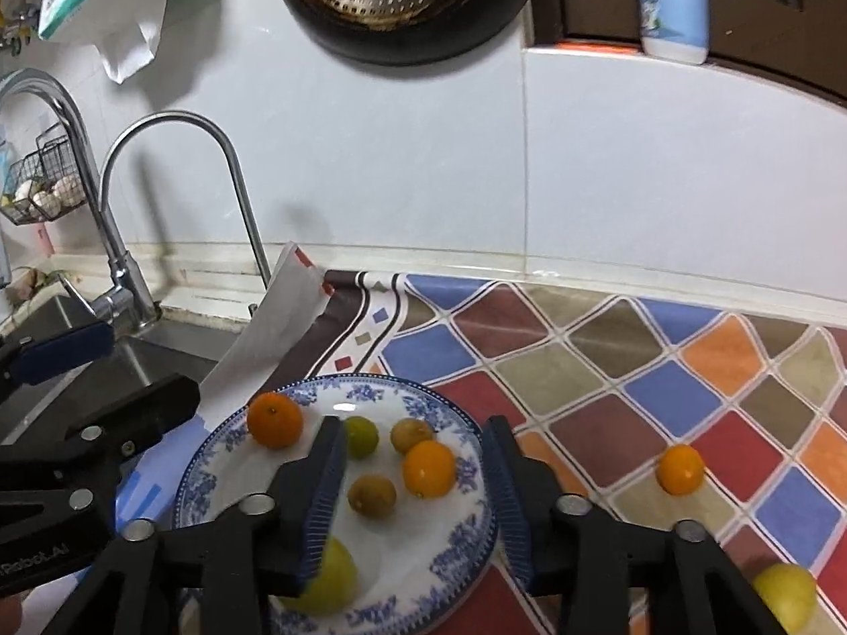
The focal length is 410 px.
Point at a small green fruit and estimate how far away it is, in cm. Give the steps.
Location: (361, 436)
Edges: (359, 416), (366, 458)
Apparent span = sqrt((366 - 359)^2 + (458 - 416)^2) = 43 px
True span ≈ 3.0 cm
Depth = focal length * true span / apparent span = 410 * 3.0 / 43 = 28.6 cm
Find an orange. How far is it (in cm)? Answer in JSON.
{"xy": [274, 420], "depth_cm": 27.1}
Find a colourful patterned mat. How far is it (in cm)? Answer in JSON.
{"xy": [676, 390], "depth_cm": 28.9}
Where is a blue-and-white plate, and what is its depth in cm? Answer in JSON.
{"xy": [462, 551], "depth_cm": 20.1}
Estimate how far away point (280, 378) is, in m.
0.356
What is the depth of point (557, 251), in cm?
35.7
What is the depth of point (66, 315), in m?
0.568
